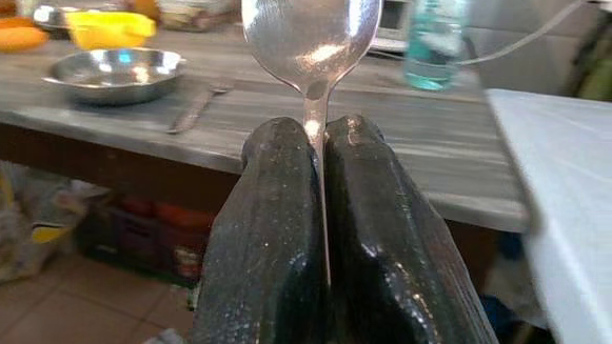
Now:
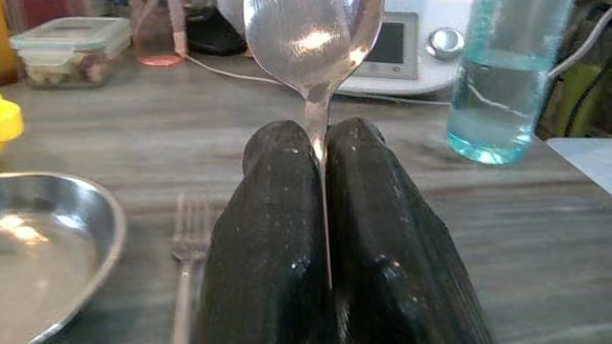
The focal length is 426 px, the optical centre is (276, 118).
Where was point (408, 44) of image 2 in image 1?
[408, 17]
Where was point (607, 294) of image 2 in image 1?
[423, 135]
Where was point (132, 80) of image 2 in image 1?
[224, 31]
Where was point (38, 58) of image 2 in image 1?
[169, 8]
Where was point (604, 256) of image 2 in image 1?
[444, 127]
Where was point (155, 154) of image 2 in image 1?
[219, 61]
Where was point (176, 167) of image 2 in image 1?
[228, 67]
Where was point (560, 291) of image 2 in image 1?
[397, 131]
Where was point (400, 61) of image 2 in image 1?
[400, 29]
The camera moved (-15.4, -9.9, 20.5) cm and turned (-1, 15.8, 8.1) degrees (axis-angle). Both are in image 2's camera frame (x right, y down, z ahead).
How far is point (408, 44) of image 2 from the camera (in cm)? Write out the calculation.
In image 1: (408, 17)
Lens distortion: small
With the camera's turn undone = (408, 17) rotated by (1, -15.8, -8.1) degrees = (272, 4)
Parallax in x = 272 − 408 = -136 px
Pixels from centre = 272 − 276 = -4 px
Depth = (focal length × move right − pixels from centre × move ahead) ÷ parallax = (426 × (-15.4) − (-4) × 20.5) ÷ (-136) = (-6560.4 − (-82)) ÷ (-136) = -6478.4 ÷ (-136) = 47.6 cm
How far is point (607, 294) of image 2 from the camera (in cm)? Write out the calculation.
In image 1: (423, 135)
Lens distortion: small
With the camera's turn undone = (423, 135) rotated by (1, -15.8, -8.1) degrees = (301, 115)
Parallax in x = 301 − 607 = -306 px
Pixels from centre = 301 − 276 = 25 px
Depth = (focal length × move right − pixels from centre × move ahead) ÷ parallax = (426 × (-15.4) − 25 × 20.5) ÷ (-306) = (-6560.4 − 512.5) ÷ (-306) = -7072.9 ÷ (-306) = 23.1 cm
